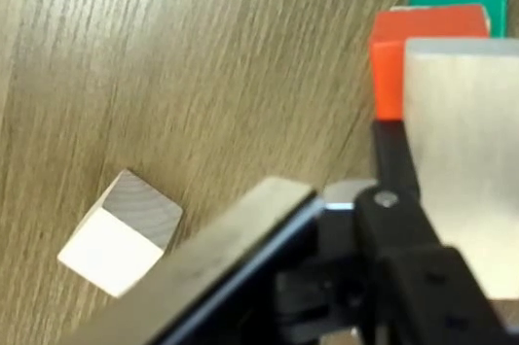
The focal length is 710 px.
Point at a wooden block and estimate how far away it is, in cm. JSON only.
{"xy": [120, 239], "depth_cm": 25.9}
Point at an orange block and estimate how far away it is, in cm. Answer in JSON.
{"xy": [453, 20], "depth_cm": 19.1}
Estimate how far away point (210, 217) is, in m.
0.286
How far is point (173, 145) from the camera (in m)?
0.276
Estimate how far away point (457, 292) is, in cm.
9.3
